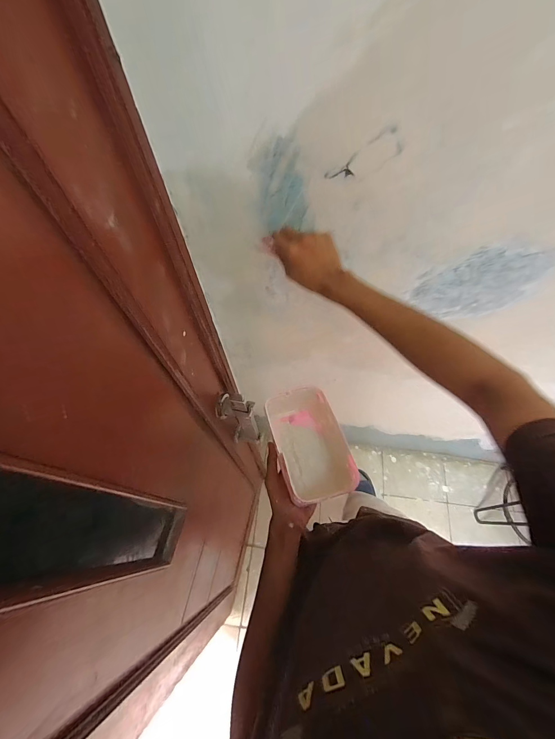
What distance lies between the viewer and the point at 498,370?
37.4cm

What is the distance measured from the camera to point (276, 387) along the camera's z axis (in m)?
1.027

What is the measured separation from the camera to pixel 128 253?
26.8 centimetres

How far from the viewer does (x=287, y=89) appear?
376 mm

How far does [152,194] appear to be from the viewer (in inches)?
10.50

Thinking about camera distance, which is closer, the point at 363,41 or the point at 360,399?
the point at 363,41

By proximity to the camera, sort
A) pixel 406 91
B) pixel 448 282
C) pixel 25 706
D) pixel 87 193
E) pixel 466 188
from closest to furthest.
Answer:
pixel 87 193
pixel 25 706
pixel 406 91
pixel 466 188
pixel 448 282

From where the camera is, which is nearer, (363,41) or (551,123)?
(363,41)

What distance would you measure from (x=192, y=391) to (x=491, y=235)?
535 mm

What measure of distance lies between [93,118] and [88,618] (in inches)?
18.02

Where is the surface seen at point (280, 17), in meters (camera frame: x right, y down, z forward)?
(0.003, -0.363, 0.325)

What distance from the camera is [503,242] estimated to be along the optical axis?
51.5 cm

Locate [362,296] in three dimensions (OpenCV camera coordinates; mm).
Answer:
(126, -108, 468)

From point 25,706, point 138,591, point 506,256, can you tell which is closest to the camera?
point 25,706

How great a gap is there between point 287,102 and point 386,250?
0.940 ft

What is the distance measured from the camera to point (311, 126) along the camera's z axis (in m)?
0.407

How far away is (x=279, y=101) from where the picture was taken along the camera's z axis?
1.275ft

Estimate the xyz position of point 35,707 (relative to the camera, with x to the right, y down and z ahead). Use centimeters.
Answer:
(-21.3, 29.8, 27.7)

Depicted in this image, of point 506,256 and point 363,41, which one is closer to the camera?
point 363,41

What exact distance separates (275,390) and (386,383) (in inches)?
23.85

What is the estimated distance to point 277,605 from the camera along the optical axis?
18.21 inches

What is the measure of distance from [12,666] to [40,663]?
2.6 centimetres

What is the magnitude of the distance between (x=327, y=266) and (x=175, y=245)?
24.3 centimetres
